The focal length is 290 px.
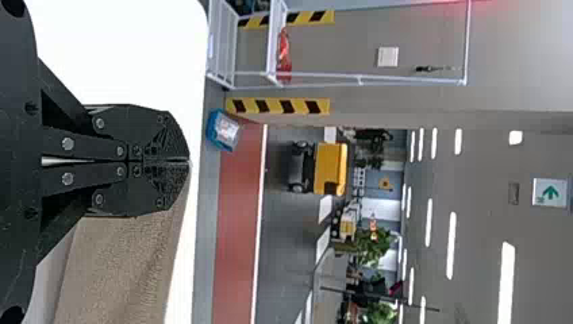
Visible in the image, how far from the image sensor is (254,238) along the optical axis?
3.059m

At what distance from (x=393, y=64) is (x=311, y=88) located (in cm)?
55.2

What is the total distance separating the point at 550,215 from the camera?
2.640m

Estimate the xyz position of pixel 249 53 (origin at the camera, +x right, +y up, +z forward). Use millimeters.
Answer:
(-279, 805, 2185)

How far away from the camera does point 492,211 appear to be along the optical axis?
3.908m

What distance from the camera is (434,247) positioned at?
7070 millimetres

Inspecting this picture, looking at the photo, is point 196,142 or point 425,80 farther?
point 425,80

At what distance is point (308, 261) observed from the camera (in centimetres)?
580.6

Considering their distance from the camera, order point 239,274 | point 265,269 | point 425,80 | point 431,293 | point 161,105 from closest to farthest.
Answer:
point 161,105, point 425,80, point 239,274, point 265,269, point 431,293

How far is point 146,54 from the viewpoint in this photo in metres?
0.417

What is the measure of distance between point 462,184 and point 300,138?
313.4 cm

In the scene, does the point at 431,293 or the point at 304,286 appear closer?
the point at 304,286

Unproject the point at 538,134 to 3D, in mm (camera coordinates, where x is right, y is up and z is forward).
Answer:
(2534, 266, 2913)

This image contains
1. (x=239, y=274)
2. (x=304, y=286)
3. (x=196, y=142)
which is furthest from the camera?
(x=304, y=286)

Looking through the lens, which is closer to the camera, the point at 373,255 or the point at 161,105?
the point at 161,105

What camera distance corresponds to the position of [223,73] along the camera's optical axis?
79.65 inches

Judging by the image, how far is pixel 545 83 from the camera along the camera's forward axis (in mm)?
1628

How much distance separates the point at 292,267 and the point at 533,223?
3117 millimetres

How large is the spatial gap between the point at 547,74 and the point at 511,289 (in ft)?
8.846

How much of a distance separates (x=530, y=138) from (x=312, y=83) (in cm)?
264.0

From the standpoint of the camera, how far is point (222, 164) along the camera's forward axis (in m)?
2.294

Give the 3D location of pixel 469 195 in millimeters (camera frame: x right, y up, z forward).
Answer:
(3087, -581, 4902)

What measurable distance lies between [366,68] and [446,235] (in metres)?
5.487
